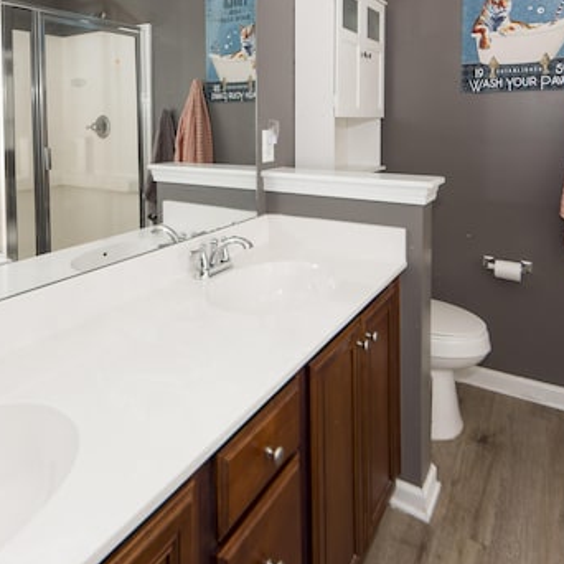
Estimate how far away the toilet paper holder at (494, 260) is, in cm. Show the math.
Edges: (482, 262), (532, 267)
True span ≈ 23.5 cm
Span in pixels = sqrt((532 - 482)^2 + (267 - 262)^2) = 50 px
Focal length ≈ 590 px
Distance = focal length * true span / span in pixels = 590 * 23.5 / 50 = 277.3 cm
